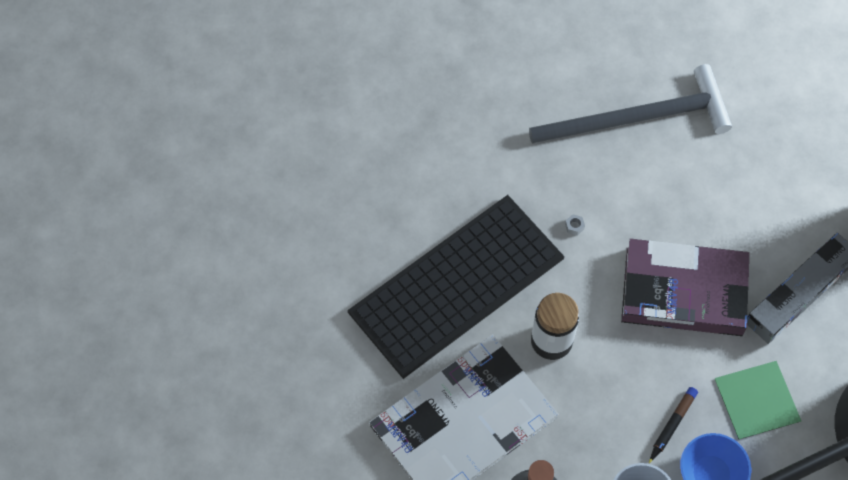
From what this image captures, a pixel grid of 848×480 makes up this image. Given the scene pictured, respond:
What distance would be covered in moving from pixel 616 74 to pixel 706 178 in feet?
0.73

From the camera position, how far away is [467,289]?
220.0 centimetres

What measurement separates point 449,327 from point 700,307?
0.36 meters

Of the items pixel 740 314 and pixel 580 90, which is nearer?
pixel 740 314

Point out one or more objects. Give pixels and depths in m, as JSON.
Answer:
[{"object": "hammer", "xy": [645, 112], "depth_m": 2.314}, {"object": "box", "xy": [800, 289], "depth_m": 2.176}]

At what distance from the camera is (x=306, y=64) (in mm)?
2377

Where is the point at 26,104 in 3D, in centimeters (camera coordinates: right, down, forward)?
(-61.3, -20.9, 234.4)

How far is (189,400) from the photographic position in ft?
7.03

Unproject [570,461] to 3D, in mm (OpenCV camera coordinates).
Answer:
(203, 307, 2105)

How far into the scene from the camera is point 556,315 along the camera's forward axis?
6.803 feet

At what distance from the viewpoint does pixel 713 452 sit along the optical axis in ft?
6.90

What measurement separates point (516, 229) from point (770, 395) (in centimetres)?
43.4

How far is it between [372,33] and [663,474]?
33.44 inches

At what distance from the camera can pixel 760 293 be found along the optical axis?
221.4 centimetres

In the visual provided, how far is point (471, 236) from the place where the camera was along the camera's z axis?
2.23 m

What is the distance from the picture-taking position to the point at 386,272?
2.23 meters

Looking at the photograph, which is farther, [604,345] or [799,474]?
[604,345]
